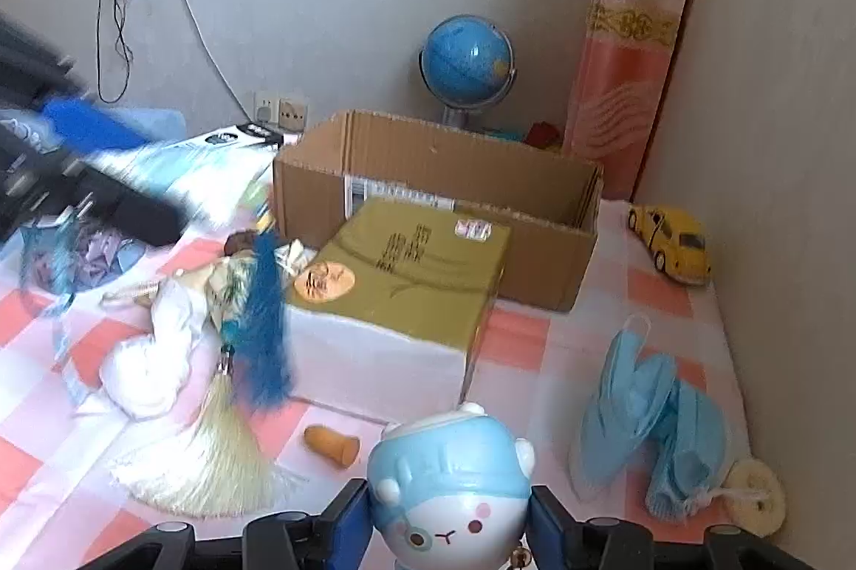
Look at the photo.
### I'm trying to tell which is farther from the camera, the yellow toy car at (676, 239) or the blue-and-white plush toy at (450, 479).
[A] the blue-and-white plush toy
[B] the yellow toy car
[B]

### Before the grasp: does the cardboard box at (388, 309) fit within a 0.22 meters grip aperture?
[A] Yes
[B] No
[A]

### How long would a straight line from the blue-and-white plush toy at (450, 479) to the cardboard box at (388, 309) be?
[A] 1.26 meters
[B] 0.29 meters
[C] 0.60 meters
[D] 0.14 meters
[D]

